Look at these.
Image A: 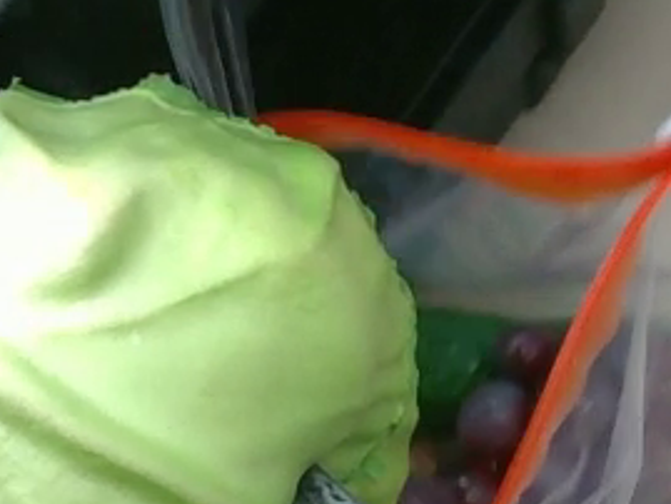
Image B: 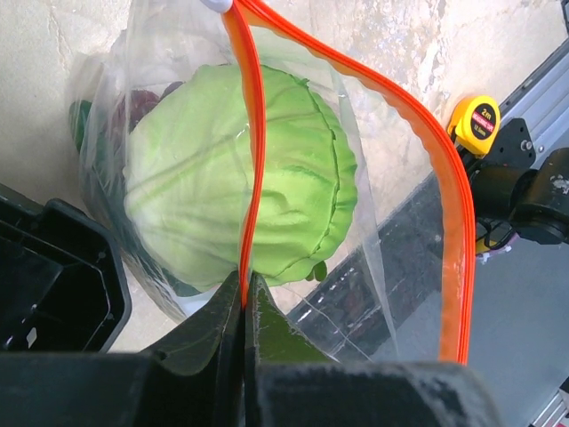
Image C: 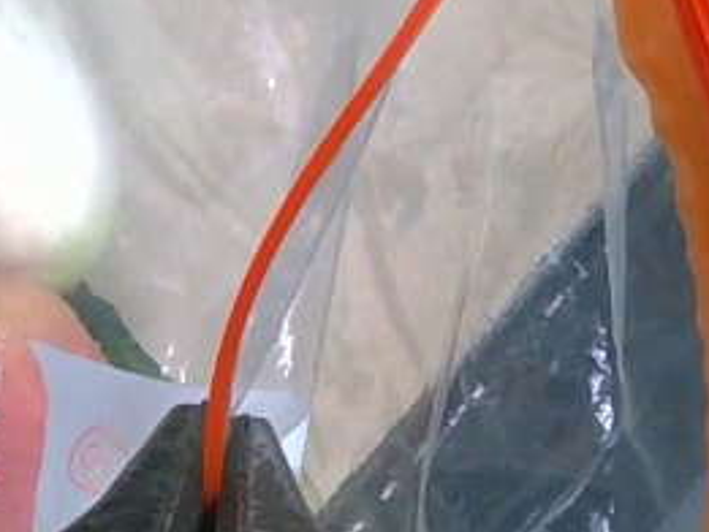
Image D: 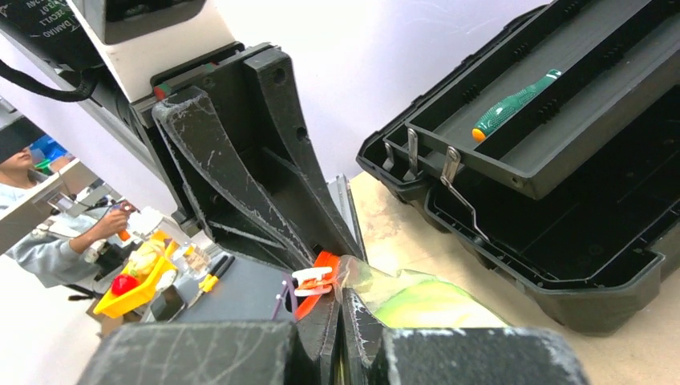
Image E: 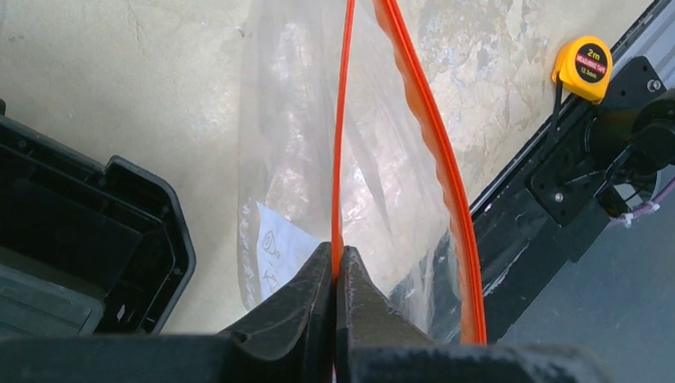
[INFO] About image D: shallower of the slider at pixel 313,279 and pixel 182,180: The slider at pixel 313,279
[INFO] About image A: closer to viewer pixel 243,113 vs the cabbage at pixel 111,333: The cabbage at pixel 111,333
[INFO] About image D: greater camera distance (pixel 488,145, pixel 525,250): Pixel 525,250
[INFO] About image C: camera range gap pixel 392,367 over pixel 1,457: 15.2 centimeters
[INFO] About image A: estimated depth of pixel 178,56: 17.9 centimeters
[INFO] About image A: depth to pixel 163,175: 12.9 centimeters
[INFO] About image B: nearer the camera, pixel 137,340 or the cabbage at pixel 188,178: The cabbage at pixel 188,178
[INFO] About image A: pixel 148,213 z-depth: 12.6 centimeters
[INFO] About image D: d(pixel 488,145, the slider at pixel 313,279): 18.1 centimeters
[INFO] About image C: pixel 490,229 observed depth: 41.1 centimeters
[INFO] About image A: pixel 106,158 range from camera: 12.8 centimeters
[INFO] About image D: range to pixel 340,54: 67.1 centimeters
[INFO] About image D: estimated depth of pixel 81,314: 239.6 centimeters
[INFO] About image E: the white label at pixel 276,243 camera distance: 37.9 centimeters
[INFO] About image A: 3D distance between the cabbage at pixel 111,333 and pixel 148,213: 1.5 centimeters
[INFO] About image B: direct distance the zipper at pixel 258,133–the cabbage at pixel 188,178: 3.1 centimeters
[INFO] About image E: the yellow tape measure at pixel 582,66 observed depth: 41.4 centimeters
